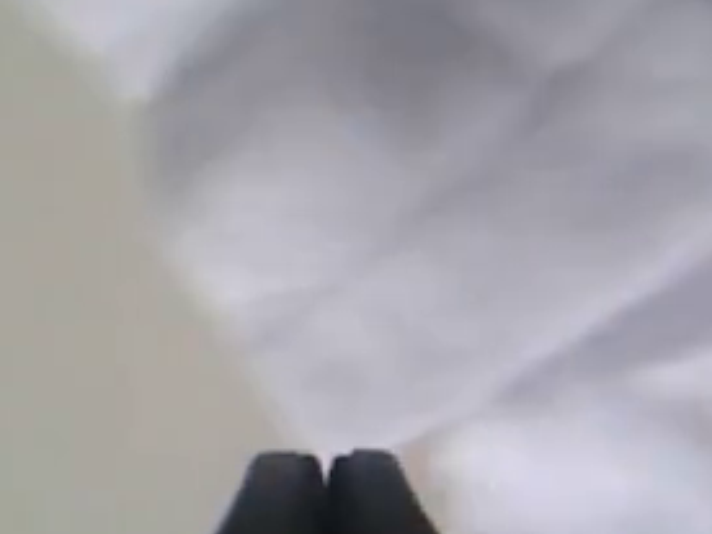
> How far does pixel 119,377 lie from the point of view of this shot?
17.5 cm
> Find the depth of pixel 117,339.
17.4 cm
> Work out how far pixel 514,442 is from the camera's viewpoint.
15.9 cm
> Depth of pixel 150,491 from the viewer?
17.8 cm
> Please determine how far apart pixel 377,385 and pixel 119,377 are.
3.7 cm
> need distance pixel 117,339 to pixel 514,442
5.5 cm
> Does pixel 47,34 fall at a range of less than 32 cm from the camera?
Yes
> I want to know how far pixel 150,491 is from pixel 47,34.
6.4 cm
